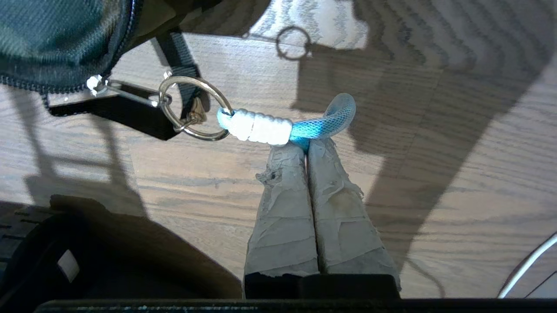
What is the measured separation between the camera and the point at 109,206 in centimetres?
40.6

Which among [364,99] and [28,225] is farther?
[28,225]

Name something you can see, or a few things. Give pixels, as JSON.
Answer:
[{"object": "metal ring", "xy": [193, 108]}]

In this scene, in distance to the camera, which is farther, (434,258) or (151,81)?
(434,258)

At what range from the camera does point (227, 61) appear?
0.272 metres

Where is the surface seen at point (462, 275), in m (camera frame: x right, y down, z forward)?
(0.275, 0.178, 0.420)

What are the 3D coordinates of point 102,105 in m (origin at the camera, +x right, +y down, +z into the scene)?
(-0.118, -0.034, 0.186)

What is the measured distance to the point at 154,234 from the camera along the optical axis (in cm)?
43.2

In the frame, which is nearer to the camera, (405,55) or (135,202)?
(405,55)

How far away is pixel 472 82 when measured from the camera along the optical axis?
261mm

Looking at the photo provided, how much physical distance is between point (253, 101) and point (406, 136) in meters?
0.165

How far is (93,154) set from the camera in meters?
0.352

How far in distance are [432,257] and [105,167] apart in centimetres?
46.5

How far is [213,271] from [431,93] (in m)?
0.417

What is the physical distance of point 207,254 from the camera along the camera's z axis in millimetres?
448

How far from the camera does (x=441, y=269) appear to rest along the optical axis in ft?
1.365

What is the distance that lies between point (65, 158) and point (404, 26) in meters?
0.420

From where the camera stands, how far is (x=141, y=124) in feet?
0.714
